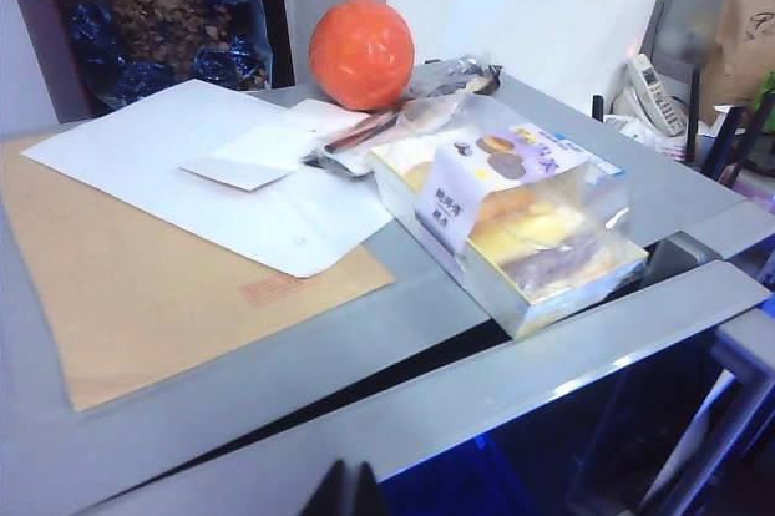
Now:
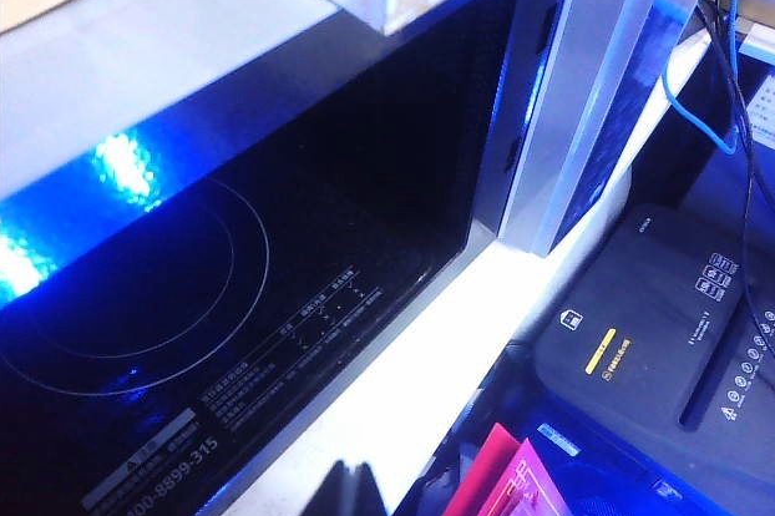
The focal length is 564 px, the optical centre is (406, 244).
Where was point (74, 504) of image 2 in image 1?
out of view
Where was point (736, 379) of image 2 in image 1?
out of view
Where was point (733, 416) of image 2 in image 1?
out of view
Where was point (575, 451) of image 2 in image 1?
out of view
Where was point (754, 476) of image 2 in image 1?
out of view
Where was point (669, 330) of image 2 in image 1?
out of view
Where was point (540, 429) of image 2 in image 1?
out of view
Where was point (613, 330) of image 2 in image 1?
out of view
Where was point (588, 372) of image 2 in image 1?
out of view
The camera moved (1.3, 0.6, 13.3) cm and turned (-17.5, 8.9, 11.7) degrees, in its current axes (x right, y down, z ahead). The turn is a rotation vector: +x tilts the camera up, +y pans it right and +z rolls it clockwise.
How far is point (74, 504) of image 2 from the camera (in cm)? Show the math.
Same point in image 1: out of view, so can't triangulate
Depth ≈ 26.9 cm
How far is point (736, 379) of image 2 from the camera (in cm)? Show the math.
Same point in image 1: out of view, so can't triangulate
Depth ≈ 62.8 cm
